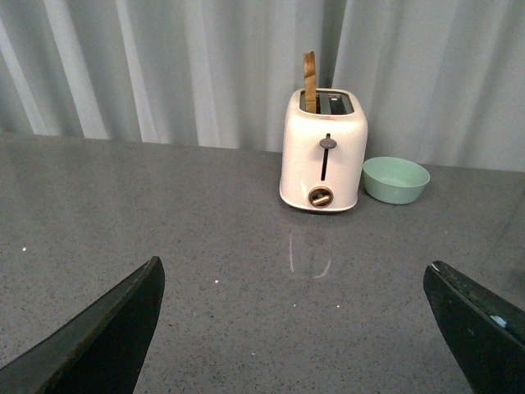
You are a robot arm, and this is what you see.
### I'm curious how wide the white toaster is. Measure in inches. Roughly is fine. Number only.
5

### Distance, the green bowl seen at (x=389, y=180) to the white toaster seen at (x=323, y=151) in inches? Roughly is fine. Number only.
10

